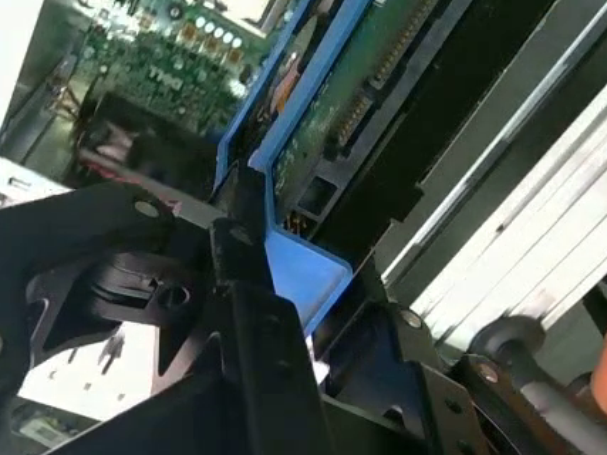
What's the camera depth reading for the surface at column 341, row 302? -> ~14.2 centimetres
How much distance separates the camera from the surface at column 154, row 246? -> ~10.7 centimetres
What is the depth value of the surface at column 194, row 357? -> ~9.9 centimetres
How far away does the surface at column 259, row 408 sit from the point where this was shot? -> ~7.3 centimetres
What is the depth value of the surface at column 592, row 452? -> ~54.7 centimetres
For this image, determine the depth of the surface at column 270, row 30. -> ~41.7 centimetres
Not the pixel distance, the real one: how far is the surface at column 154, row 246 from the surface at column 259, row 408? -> ~4.5 centimetres
